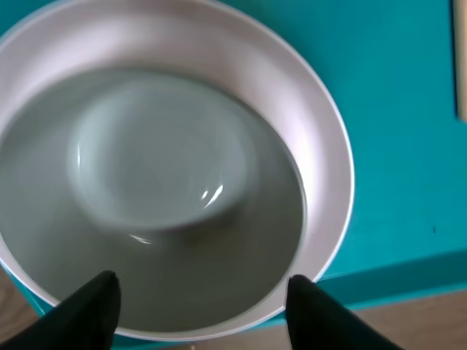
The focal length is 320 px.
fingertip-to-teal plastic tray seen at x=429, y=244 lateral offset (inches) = 5.1 right
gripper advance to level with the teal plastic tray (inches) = 2.9
